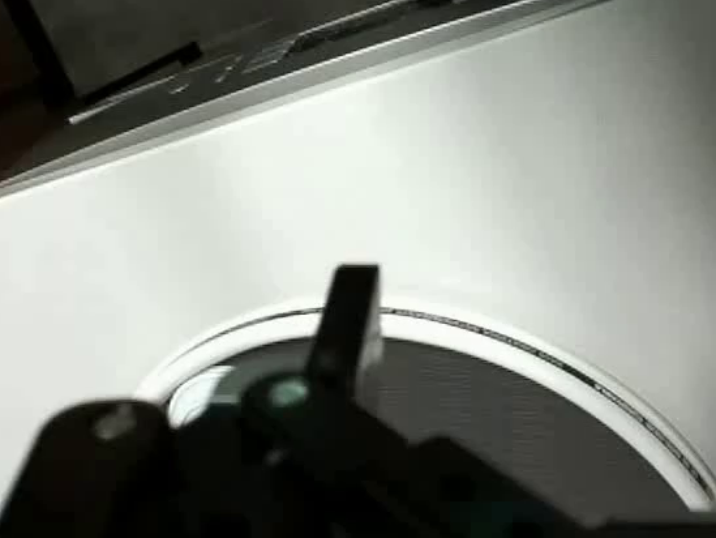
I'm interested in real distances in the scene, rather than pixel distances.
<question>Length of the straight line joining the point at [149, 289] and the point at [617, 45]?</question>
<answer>33.9 centimetres</answer>
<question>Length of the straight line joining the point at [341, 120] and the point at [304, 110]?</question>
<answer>2.2 centimetres</answer>
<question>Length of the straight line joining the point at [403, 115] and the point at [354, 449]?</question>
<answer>42.7 centimetres</answer>
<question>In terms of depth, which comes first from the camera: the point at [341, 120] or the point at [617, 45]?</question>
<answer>The point at [617, 45]</answer>
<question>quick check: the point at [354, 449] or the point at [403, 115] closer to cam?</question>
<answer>The point at [354, 449]</answer>
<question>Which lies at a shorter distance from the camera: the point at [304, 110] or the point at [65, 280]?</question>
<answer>The point at [304, 110]</answer>
